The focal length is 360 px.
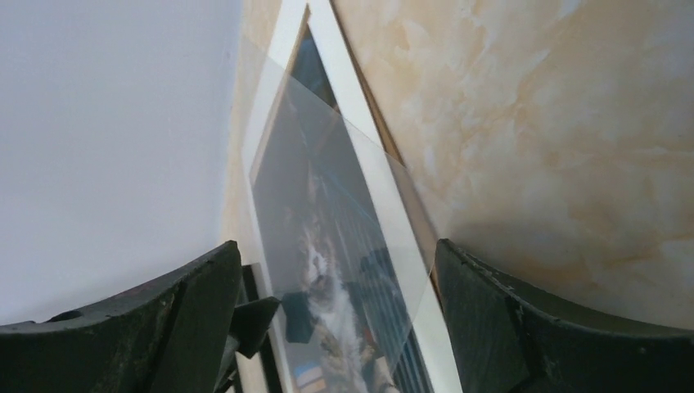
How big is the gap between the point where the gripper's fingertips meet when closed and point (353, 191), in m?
0.073

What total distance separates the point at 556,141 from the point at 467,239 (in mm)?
50

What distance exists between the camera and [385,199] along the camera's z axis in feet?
0.616

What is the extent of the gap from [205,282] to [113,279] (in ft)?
2.958

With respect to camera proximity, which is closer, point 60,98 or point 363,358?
point 363,358

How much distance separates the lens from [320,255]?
0.272m

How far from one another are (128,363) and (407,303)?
13.2cm

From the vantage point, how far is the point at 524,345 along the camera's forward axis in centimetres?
7.7

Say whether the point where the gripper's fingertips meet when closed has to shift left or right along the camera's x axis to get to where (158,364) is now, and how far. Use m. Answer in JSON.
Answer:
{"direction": "left", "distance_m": 0.040}

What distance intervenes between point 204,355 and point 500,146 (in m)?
0.119

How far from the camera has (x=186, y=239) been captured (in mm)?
802

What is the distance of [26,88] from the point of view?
442 mm

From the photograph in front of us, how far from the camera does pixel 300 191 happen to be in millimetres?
299

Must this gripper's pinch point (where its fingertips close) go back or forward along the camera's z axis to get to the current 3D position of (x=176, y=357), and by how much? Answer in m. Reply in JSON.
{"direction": "back", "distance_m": 0.059}

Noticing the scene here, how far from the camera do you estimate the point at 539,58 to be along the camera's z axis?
4.27 inches

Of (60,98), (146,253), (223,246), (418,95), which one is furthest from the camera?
(146,253)

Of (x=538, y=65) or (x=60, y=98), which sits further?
(x=60, y=98)

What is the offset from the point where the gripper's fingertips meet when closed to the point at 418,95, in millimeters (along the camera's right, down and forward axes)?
(36, -67, 11)

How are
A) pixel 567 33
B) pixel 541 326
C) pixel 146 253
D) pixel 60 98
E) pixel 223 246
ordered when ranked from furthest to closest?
pixel 146 253 > pixel 60 98 > pixel 223 246 > pixel 567 33 > pixel 541 326

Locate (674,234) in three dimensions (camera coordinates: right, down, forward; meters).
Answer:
(0.078, 0.008, 0.083)

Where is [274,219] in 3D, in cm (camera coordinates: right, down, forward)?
(-7.6, 2.2, 37.2)

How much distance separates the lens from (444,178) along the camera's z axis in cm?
14.9

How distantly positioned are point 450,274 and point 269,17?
1.028 feet

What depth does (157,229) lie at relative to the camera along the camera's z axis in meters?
0.742

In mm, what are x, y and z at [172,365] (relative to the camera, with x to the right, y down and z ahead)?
(-44, 42, 88)

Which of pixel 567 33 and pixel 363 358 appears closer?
pixel 567 33

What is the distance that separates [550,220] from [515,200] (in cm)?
1.3
